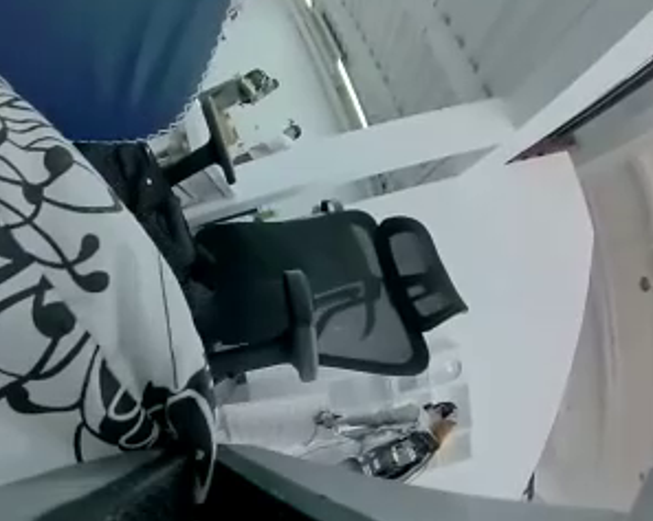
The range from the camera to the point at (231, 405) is 83.4 in.
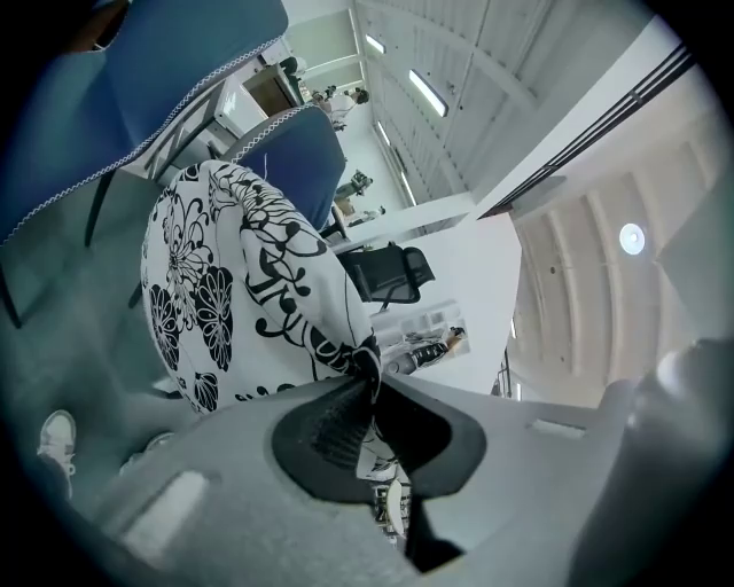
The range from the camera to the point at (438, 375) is 117.5 in.
